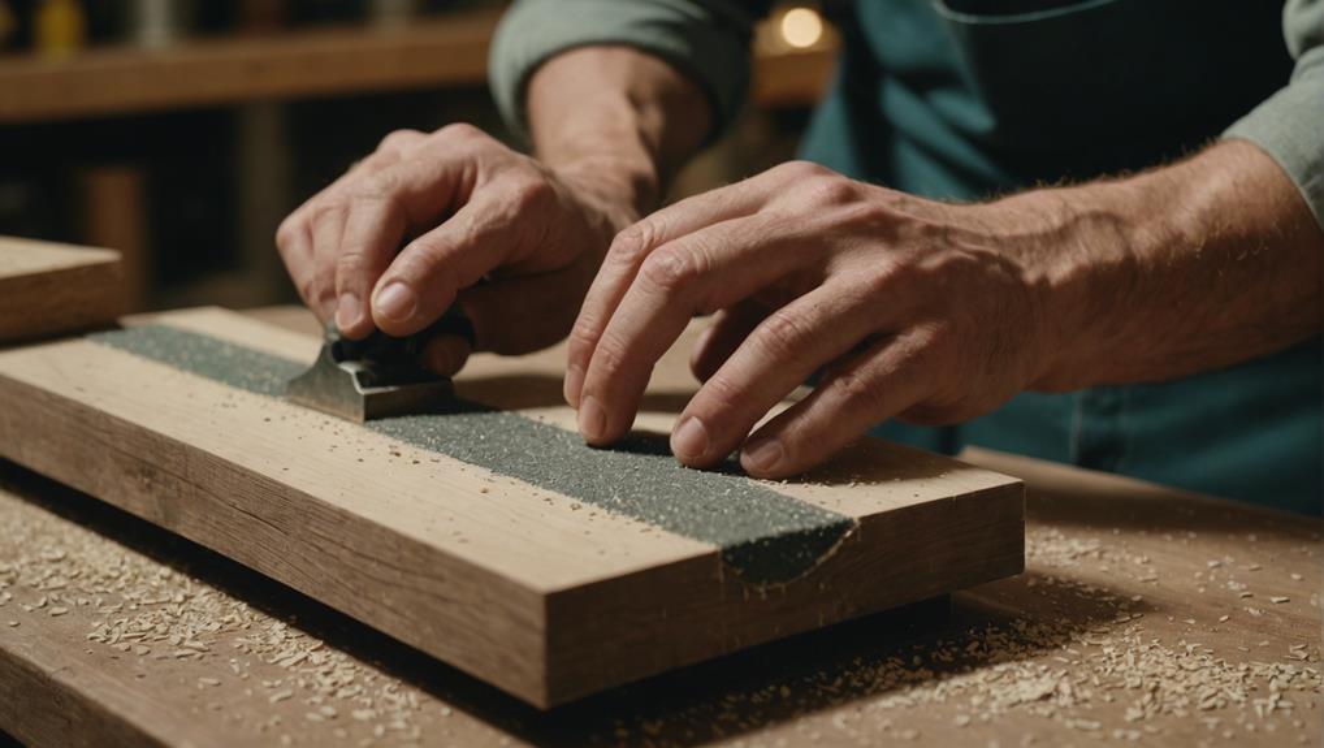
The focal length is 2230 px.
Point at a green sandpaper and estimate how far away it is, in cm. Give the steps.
Position in the image: (556, 462)
Opposite edges: (89, 334), (835, 541)
Span in pixels = √((835 − 89)² + (541 − 334)²) = 774 px
Real span ≈ 27.0 cm
Distance = focal length × real span ÷ span in pixels = 2230 × 27.0 ÷ 774 = 77.8 cm
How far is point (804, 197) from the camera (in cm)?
81.6
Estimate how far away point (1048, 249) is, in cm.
85.7
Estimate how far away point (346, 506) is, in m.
0.728
